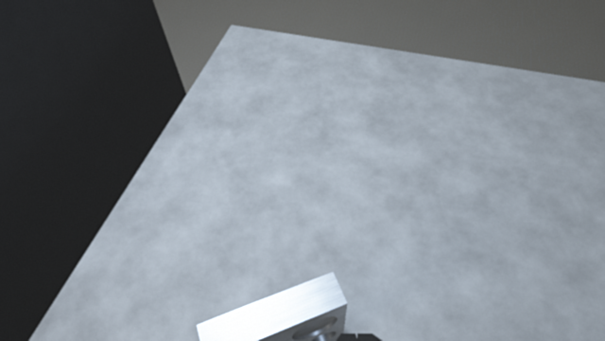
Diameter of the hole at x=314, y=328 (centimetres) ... 5.2
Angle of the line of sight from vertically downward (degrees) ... 36
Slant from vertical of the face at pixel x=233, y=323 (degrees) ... 90
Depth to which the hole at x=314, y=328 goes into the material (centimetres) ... 0.4
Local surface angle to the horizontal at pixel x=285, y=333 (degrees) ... 89
